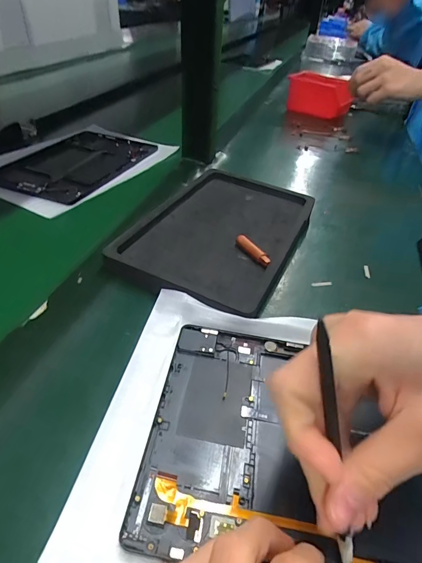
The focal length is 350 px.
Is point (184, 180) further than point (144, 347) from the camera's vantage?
Yes

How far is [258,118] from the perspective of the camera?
74.9 cm

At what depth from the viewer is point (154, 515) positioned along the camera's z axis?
0.625 feet

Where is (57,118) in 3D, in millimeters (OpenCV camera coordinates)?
(-406, -429, 928)

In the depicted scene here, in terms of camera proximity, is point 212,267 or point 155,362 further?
point 212,267

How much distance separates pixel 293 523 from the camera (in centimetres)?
19.6

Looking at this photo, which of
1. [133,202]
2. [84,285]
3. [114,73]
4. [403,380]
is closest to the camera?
[403,380]

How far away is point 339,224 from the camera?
47.4 centimetres

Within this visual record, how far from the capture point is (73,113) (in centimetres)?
90.9

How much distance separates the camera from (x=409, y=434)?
15.4 centimetres

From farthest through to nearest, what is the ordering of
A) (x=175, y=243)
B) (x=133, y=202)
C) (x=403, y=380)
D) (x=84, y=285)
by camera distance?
(x=133, y=202) > (x=175, y=243) > (x=84, y=285) > (x=403, y=380)

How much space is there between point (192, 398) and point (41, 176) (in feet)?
1.355

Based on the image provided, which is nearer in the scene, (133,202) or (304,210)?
(304,210)

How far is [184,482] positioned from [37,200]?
1.262 ft

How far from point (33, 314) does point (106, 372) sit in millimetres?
89

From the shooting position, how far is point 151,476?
0.208 m

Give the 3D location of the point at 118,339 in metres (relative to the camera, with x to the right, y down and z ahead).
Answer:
(-0.076, 0.047, 0.288)

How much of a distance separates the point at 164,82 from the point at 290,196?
1.471 ft

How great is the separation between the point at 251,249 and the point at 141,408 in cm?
19.5

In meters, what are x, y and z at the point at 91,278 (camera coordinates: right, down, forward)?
(-0.113, -0.002, 0.334)

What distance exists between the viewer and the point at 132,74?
1.323 m

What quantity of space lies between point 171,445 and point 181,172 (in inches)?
15.75

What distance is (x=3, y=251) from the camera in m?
0.455
